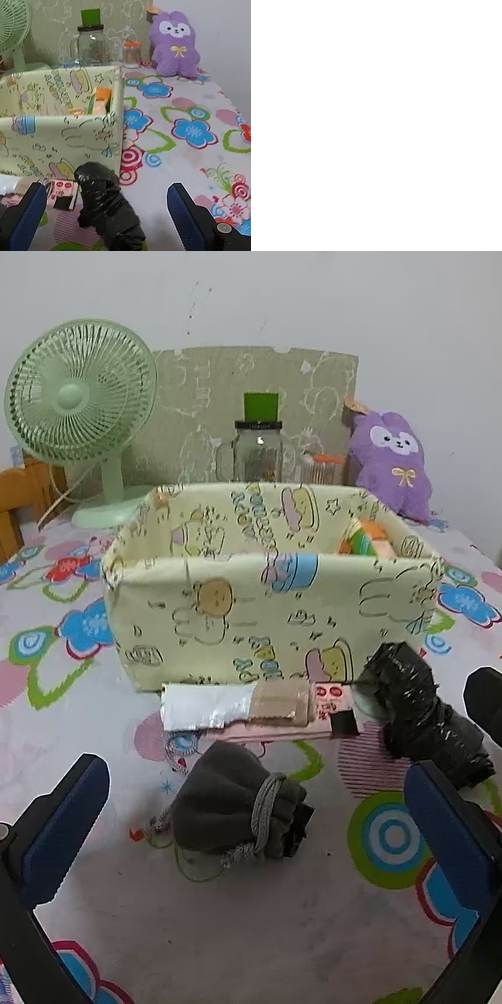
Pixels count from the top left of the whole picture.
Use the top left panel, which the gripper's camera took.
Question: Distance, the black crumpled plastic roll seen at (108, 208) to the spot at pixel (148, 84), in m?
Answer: 0.368 m

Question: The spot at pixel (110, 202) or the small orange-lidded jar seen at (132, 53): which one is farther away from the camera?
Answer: The small orange-lidded jar seen at (132, 53)

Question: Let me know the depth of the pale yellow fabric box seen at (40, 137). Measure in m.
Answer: 0.204 m

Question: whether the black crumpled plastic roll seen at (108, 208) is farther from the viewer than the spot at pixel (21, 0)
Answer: No

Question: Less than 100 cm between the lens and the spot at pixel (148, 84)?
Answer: Yes

